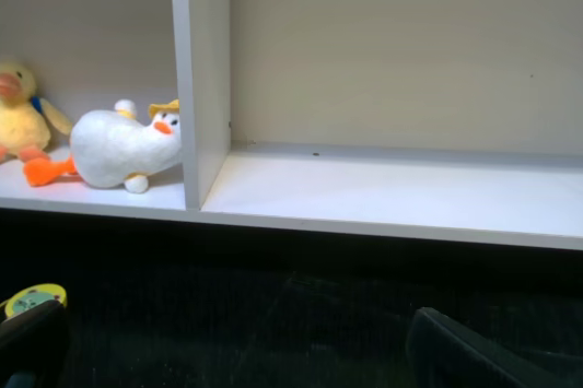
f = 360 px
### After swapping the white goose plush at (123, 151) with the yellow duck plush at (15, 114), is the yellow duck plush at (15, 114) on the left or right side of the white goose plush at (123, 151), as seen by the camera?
right

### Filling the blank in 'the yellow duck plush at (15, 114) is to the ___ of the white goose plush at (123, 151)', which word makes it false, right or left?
right

